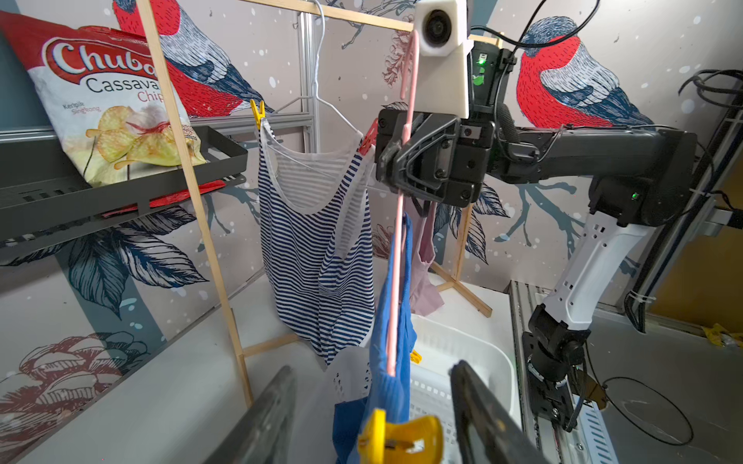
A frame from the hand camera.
If a grayscale depth render shows close things white and distant things black, which would be whiter, the red clothespin @ (367, 140) or the yellow clothespin @ (390, 443)?
[a] the red clothespin [b] the yellow clothespin
Answer: [b]
Relative to the yellow clothespin @ (390, 443), does the red clothespin @ (367, 140) belong to the background or the foreground of the shot?
[a] the foreground [b] the background
Answer: [b]
